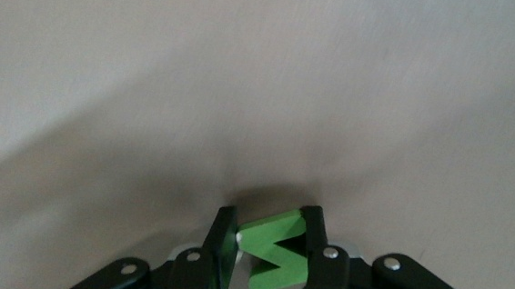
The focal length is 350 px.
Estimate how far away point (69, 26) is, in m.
0.162
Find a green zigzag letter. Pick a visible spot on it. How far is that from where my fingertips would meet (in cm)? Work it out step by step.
Where the fingertips would meet: pixel (270, 224), depth ≈ 16.4 cm
Green zigzag letter: pixel (286, 270), depth ≈ 14.9 cm
Ahead = object depth - fingertip depth = 14.9 - 16.4 = -1.5 cm
Right of the fingertips ≈ 0.8 cm
Down from the fingertips ≈ 1.4 cm
Distance = sqrt(ahead^2 + right^2 + down^2) = sqrt((-1.5)^2 + 0.8^2 + 1.4^2) = 2.2 cm
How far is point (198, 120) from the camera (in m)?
0.160
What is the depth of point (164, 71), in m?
0.160
